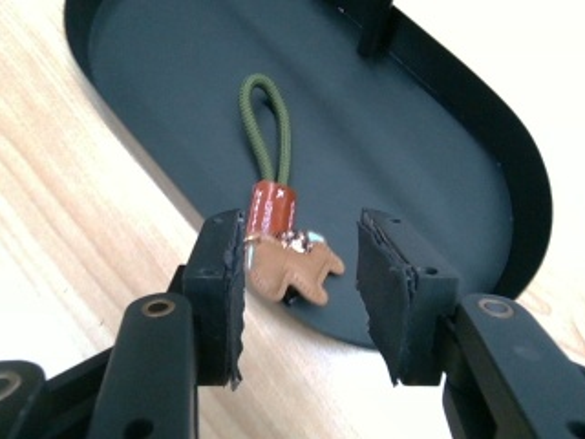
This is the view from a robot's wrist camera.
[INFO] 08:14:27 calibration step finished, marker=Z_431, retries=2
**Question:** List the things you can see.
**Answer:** Keychain, dark tray, wooden surface, gripper jaws.

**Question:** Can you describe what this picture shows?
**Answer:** Two black gripper jaws are positioned around a keychain with an animal-shaped charm, which lies at the edge of a dark tray on a light wooden surface.

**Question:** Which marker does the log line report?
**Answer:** The log line reports marker Z_431.

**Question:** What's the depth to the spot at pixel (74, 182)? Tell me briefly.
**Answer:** 21.6 cm from the camera.

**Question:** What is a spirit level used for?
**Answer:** A spirit level is used to check whether a surface is perfectly horizontal or vertical.

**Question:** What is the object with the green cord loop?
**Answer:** It looks like a keychain with a small brown animal-shaped charm.

